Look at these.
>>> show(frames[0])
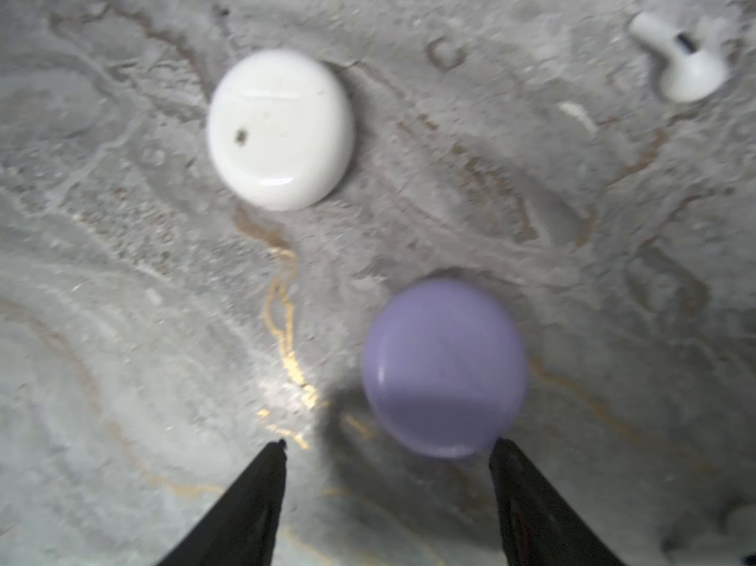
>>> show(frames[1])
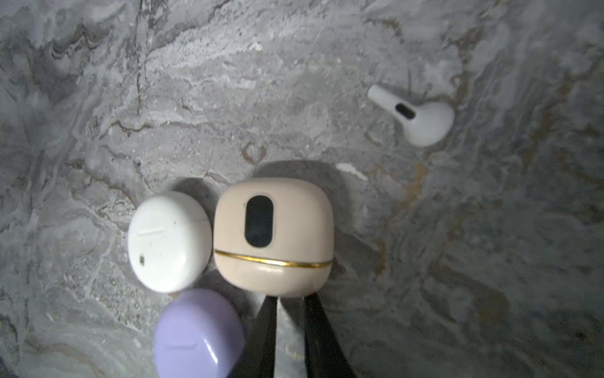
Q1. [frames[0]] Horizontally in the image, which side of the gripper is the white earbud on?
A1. right

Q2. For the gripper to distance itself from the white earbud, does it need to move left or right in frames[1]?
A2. left

